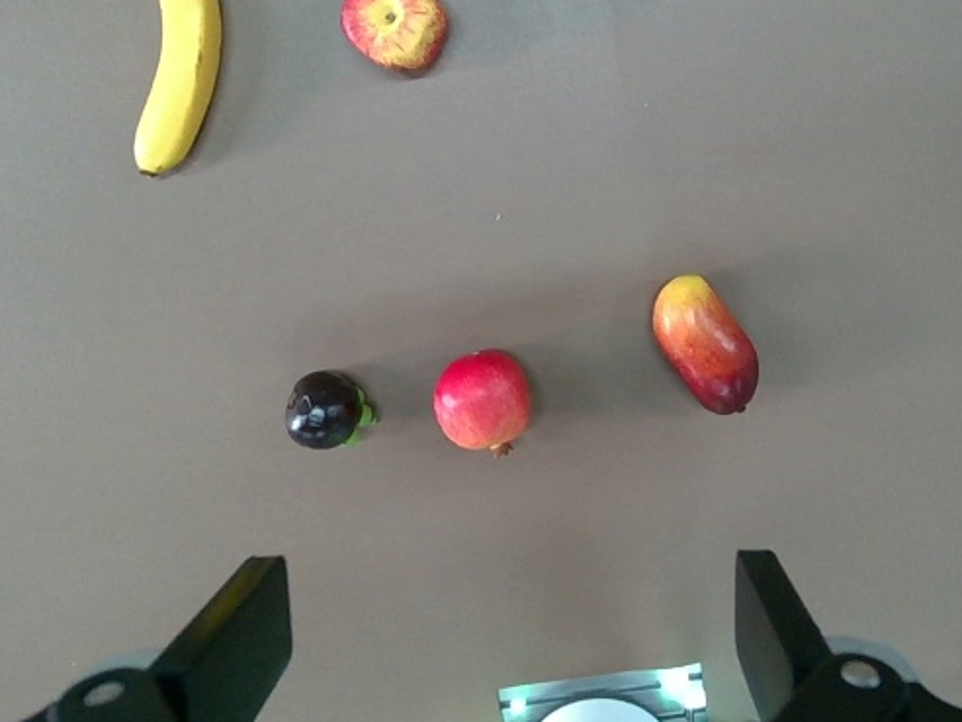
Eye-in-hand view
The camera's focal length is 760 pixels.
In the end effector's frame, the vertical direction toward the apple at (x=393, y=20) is up.
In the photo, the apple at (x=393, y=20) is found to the left of the gripper.
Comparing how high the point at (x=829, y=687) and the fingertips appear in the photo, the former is lower.
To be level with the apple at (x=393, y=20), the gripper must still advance 38.0 centimeters.
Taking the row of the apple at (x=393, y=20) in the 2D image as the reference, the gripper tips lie below it.
